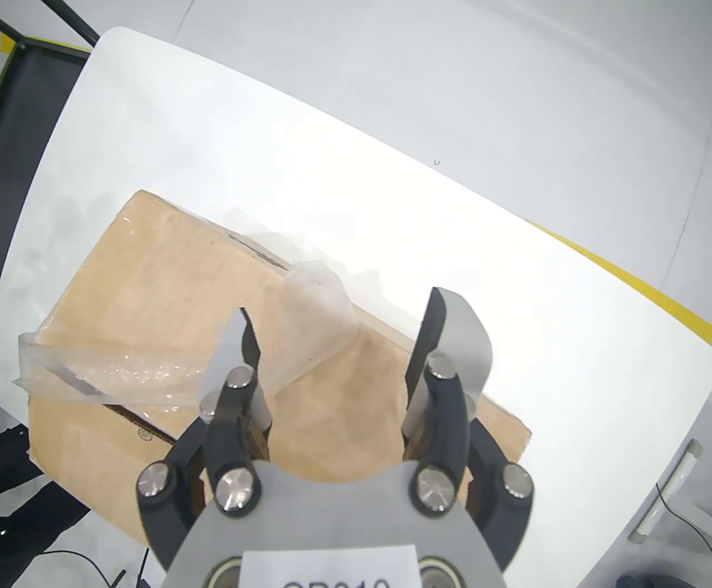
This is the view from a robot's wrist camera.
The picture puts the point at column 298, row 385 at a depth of 17.6 cm.
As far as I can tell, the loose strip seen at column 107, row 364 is 16.6 cm from the camera.
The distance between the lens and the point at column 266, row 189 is 33.7 cm.
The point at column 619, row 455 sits 34.1 cm from the camera.
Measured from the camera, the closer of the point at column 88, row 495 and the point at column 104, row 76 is the point at column 88, row 495.
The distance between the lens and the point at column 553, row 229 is 95.0 cm.
